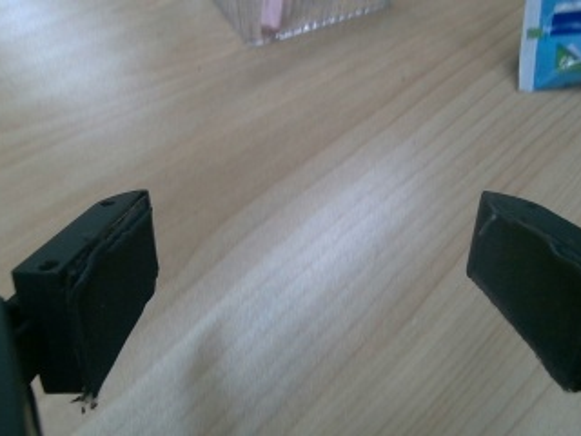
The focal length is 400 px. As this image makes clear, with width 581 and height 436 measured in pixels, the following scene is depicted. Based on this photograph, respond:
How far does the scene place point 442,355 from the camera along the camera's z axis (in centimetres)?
13.7

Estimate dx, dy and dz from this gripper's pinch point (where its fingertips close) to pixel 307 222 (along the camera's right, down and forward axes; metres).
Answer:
(-0.002, 0.000, 0.051)

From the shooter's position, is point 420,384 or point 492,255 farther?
point 420,384

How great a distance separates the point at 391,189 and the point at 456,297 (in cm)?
5.2

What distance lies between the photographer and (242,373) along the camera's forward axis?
0.132 metres

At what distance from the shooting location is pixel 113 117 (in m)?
0.189

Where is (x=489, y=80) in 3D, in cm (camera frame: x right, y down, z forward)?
(10.6, -7.3, 21.0)

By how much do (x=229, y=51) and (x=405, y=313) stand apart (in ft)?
0.536

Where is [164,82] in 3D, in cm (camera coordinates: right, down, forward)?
(-6.5, -7.0, 20.2)

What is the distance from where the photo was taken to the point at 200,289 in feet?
0.481

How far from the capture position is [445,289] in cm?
14.9

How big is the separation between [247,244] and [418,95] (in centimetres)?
12.0

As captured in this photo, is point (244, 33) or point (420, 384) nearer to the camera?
point (420, 384)

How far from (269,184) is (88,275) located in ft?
0.362

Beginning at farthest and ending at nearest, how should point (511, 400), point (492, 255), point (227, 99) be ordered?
point (227, 99), point (511, 400), point (492, 255)

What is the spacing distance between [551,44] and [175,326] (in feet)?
0.724

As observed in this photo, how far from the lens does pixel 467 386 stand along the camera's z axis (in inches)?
5.20

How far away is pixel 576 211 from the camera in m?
0.168

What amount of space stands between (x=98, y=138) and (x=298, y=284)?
115 mm

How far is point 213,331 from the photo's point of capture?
139mm

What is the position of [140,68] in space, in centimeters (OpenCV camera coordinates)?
(-7.9, -7.9, 20.7)

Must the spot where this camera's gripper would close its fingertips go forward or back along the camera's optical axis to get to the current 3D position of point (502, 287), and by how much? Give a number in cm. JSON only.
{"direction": "back", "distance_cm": 2.7}

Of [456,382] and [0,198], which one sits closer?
[456,382]

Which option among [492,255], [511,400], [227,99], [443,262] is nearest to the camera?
[492,255]

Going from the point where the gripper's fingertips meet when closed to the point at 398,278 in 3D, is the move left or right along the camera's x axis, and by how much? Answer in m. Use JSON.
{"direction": "right", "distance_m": 0.032}

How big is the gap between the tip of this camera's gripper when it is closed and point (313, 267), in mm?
44

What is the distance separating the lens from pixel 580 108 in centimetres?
20.1
